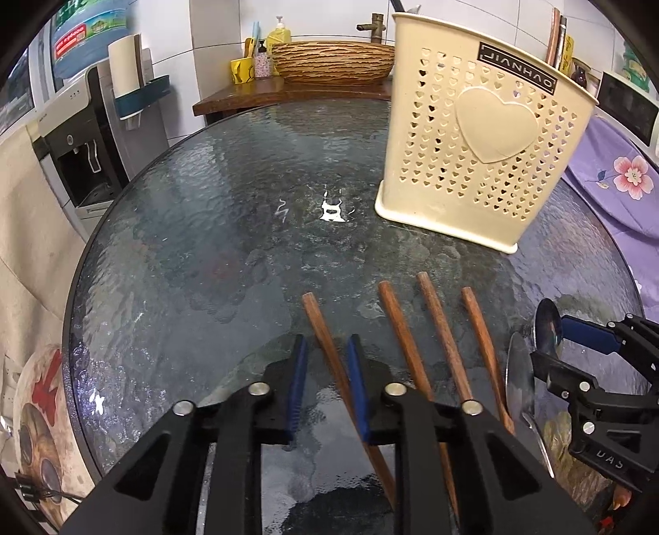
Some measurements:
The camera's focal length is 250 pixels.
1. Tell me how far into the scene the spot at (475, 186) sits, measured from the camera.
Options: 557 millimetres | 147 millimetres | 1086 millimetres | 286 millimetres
147 millimetres
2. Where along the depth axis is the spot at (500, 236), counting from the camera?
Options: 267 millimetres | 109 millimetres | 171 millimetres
171 millimetres
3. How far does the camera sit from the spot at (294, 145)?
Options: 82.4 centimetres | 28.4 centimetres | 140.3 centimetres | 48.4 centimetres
28.4 centimetres
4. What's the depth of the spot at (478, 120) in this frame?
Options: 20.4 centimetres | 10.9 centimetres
10.9 centimetres
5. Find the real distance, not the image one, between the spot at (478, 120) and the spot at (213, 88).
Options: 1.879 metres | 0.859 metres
0.859 metres
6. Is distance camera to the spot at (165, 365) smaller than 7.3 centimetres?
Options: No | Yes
No
